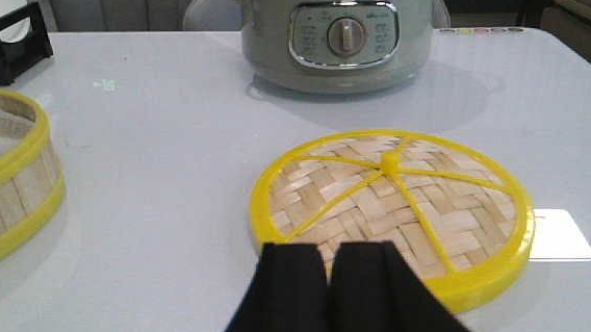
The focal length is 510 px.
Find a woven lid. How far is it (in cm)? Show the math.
Position in the image: (417, 190)
Opposite edges: (270, 165), (529, 251)
Span in pixels = sqrt((529 - 270)^2 + (251 - 165)^2) = 273 px
Physical span ≈ 21.5 cm
Depth = focal length * physical span / span in pixels = 510 * 21.5 / 273 = 40.2 cm
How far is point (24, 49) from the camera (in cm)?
70.0
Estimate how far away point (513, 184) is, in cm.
41.4
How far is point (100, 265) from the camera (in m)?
0.36
